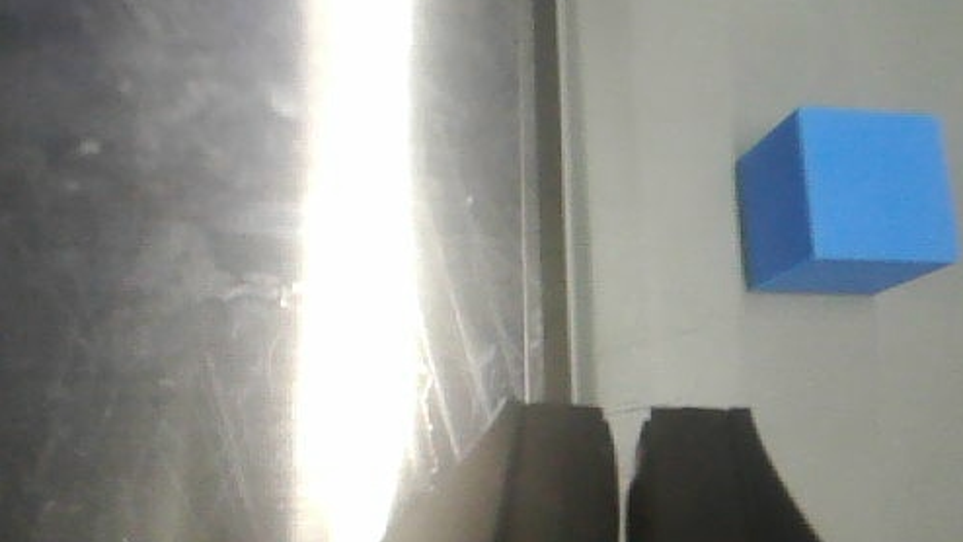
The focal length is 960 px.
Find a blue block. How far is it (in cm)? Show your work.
Pixel: (847, 201)
Opposite edges: (742, 208), (950, 191)
Size in pixels = √((950 − 742)² + (208 − 191)²) = 209 px
Actual size ≈ 4.8 cm
Distance from the camera = focal length × actual size ÷ size in pixels = 960 × 4.8 ÷ 209 = 22.0 cm
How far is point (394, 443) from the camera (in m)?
0.218
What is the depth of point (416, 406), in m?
0.221
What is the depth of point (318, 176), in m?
0.225
